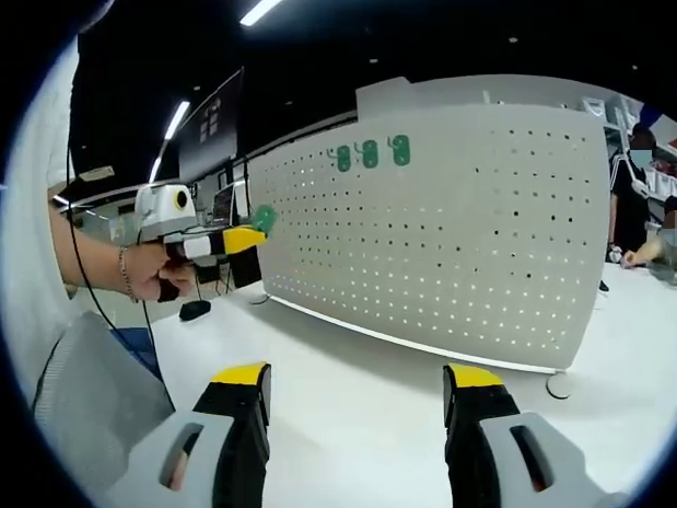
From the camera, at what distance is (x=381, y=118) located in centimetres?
30.0

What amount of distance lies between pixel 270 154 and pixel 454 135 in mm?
391

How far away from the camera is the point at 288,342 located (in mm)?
411

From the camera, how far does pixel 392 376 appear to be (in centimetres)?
30.1

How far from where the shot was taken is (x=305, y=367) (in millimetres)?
339

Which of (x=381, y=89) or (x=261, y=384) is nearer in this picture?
(x=261, y=384)

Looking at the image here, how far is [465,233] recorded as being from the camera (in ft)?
0.880

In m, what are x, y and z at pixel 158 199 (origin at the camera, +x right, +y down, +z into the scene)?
(-0.234, -0.070, 0.225)

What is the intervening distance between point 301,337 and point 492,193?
1.319ft

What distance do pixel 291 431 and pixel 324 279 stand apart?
0.295 meters

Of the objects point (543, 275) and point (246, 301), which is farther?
point (246, 301)

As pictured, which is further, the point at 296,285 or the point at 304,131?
the point at 304,131

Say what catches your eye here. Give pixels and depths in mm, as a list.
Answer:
- worktop (351,361): 345 mm

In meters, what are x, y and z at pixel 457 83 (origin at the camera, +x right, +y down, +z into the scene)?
(1.411, -2.107, 1.976)

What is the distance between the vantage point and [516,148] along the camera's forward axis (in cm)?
19.5

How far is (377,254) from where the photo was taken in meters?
0.364

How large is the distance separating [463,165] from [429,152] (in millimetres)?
50

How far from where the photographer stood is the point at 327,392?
28.2 cm
